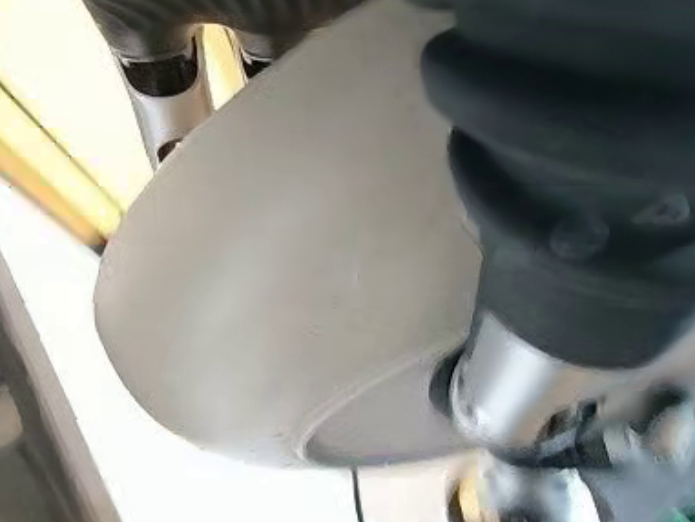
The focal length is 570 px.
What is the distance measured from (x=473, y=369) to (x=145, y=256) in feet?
0.206

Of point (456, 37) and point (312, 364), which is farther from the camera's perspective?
point (312, 364)

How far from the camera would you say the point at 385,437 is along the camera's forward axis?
17.6cm

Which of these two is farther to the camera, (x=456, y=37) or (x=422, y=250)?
(x=422, y=250)

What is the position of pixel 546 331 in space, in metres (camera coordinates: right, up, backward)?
(0.029, -0.010, -0.084)

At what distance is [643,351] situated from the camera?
8.2 centimetres

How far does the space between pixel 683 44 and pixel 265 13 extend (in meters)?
0.063

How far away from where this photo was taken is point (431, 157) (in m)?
0.084

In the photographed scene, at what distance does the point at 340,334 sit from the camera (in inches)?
3.91

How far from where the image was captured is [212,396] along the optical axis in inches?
4.63

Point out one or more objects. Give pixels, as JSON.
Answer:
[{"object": "plate", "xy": [267, 311]}]

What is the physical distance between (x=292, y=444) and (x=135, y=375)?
38mm

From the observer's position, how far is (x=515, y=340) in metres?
0.089

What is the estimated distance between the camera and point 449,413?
0.397 feet

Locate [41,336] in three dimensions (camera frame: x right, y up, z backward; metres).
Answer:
(-0.313, -0.077, -0.563)

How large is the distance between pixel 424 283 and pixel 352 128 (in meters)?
0.027

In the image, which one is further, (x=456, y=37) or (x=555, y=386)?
(x=555, y=386)

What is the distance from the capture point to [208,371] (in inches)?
4.42
